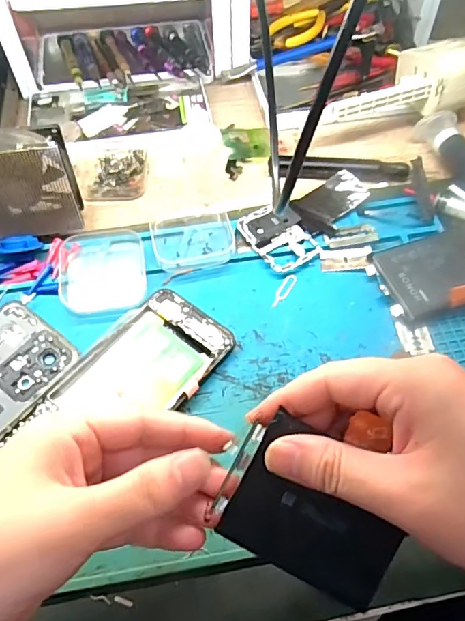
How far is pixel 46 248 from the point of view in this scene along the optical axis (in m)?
0.39

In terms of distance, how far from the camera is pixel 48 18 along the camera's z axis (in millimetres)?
535

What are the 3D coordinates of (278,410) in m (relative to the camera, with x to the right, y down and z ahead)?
(0.021, 0.046, 0.222)

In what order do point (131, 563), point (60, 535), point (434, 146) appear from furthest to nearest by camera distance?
point (434, 146)
point (131, 563)
point (60, 535)

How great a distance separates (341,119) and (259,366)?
242mm

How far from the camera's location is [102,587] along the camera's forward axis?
0.855 ft

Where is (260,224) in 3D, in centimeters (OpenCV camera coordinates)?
(2.3, -7.1, 39.6)

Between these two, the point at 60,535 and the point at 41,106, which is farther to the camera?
the point at 41,106

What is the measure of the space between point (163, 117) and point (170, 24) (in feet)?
0.54

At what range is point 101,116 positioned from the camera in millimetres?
484

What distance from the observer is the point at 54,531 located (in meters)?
0.18

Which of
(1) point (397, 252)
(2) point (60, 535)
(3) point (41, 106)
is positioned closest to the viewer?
(2) point (60, 535)

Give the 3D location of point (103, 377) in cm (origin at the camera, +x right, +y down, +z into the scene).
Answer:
(-8.7, 4.5, 32.5)

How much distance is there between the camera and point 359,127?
48.3 centimetres

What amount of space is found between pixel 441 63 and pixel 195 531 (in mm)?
435

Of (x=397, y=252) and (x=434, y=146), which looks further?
(x=434, y=146)

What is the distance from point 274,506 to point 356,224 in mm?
252

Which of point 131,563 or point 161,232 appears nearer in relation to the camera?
point 131,563

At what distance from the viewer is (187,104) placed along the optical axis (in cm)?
49.2

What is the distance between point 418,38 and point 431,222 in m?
0.26

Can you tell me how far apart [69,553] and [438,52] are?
48.0 cm

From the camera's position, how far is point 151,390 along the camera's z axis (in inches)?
12.58

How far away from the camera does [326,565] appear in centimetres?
21.9
